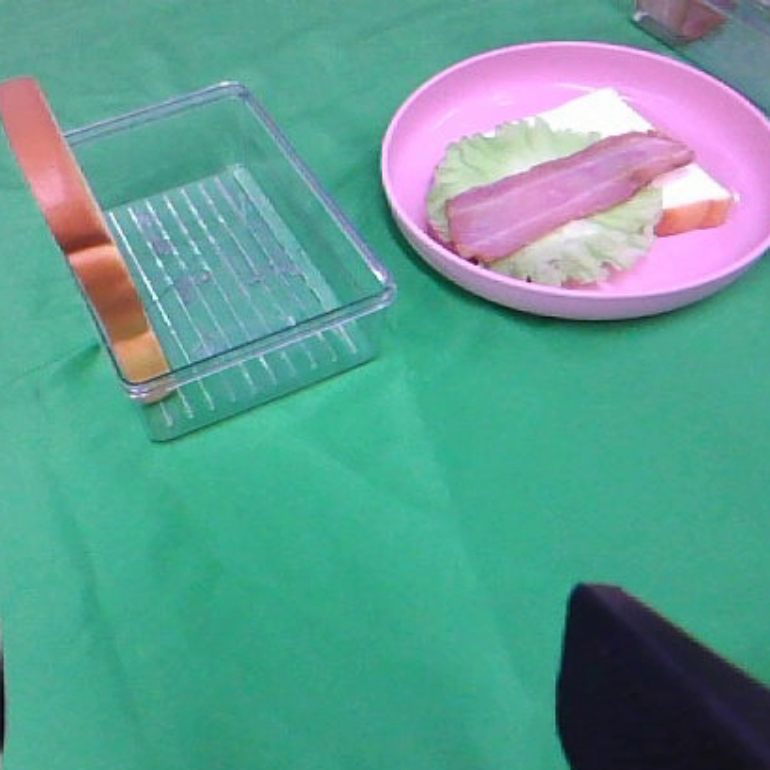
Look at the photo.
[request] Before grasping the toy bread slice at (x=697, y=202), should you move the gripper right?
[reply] yes
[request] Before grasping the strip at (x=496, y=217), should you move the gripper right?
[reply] yes
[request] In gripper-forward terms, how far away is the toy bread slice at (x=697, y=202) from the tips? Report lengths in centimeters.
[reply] 38.4 cm
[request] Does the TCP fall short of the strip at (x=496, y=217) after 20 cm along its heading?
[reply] yes
